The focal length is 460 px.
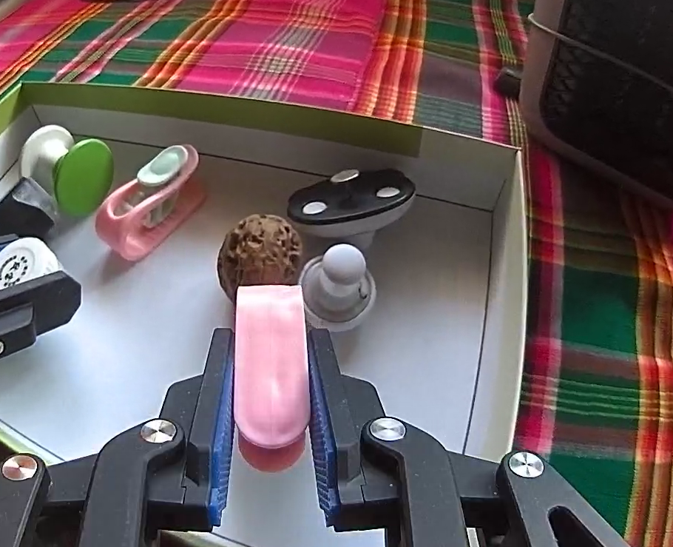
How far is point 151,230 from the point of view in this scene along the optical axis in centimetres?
16.6

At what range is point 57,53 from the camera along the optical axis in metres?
0.259

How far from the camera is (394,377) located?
0.469ft

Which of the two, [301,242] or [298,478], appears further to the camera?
[301,242]

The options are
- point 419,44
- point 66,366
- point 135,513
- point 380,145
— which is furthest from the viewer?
point 419,44

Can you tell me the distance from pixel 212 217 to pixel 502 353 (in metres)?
0.119

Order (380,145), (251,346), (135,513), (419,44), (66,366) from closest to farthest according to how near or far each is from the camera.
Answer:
(135,513), (251,346), (66,366), (380,145), (419,44)

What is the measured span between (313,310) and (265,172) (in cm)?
7.4

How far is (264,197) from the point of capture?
18.1 centimetres

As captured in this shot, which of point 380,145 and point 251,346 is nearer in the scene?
point 251,346

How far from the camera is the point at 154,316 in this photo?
151 mm

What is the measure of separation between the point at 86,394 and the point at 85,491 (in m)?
0.084

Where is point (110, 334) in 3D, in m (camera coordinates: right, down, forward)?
(-0.079, 0.023, 0.147)

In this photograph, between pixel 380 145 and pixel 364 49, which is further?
pixel 364 49

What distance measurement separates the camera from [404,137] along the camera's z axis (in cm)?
16.1

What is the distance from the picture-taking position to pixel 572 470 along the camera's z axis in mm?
127

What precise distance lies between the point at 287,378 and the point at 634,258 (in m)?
0.159

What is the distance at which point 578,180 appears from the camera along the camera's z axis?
0.193 meters

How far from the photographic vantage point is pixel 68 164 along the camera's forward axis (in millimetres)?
150

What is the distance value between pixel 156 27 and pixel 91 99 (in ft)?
0.428

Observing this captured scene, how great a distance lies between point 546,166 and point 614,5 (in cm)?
8.5

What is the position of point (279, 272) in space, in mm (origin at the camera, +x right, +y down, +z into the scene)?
(-17, 0, 136)

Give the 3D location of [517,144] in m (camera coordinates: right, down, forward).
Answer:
(0.091, -0.060, 0.206)
